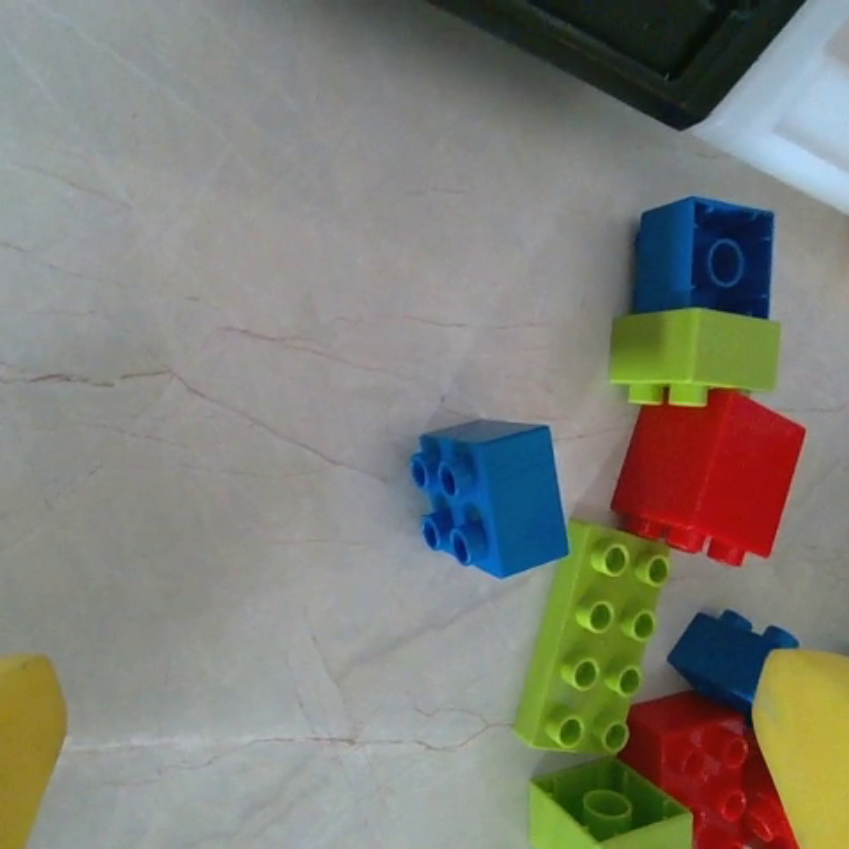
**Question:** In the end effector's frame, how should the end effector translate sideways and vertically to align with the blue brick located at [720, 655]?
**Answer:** right: 95mm and down: 79mm

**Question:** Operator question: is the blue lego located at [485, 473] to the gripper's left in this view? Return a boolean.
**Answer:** false

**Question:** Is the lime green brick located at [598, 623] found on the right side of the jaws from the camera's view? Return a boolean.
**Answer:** true

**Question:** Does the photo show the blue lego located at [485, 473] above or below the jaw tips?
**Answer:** above

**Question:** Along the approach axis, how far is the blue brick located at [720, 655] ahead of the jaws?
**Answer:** about 87mm

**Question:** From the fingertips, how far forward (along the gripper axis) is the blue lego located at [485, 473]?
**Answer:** about 65mm

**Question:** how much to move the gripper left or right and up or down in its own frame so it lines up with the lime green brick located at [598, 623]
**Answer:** right: 54mm and down: 61mm

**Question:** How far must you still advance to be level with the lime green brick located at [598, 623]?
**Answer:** about 80mm

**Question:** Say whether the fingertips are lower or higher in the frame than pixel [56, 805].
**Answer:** higher

